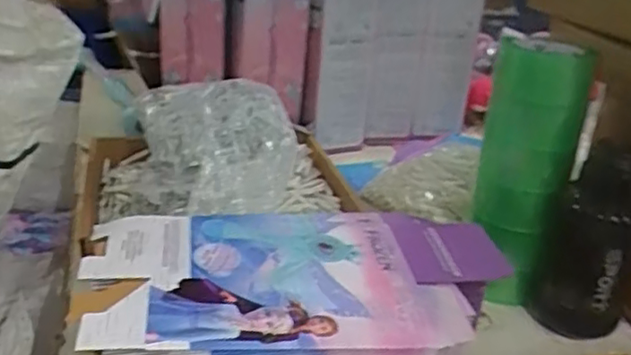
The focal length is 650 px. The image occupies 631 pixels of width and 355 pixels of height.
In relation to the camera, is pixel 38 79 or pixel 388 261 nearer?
pixel 388 261

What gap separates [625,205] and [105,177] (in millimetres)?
776

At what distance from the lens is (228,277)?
603 millimetres

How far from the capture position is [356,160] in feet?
4.318

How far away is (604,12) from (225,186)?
0.598 meters

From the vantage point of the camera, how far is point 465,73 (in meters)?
1.336

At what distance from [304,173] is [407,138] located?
318mm

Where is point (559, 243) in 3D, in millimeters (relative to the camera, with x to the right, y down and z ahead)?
(290, 78, 779)

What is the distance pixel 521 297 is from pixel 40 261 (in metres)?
0.753

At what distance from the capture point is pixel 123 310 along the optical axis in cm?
54.7

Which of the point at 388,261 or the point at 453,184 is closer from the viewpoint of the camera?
the point at 388,261

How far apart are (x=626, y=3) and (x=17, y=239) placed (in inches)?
45.15

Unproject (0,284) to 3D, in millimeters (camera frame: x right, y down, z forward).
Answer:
(-516, 175, 1061)

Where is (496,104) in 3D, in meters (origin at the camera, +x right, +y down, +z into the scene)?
(0.217, -0.088, 0.788)

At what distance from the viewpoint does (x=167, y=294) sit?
0.565m

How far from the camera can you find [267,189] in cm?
85.5

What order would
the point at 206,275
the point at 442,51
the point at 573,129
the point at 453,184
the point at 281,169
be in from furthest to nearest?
the point at 442,51, the point at 453,184, the point at 281,169, the point at 573,129, the point at 206,275

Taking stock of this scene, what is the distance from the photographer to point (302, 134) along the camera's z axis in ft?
4.047

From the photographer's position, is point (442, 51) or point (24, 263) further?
point (442, 51)

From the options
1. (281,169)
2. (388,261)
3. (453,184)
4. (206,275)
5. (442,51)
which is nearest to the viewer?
(206,275)

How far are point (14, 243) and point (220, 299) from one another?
0.844m

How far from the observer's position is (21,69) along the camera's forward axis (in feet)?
2.521

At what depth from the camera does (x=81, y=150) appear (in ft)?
3.988
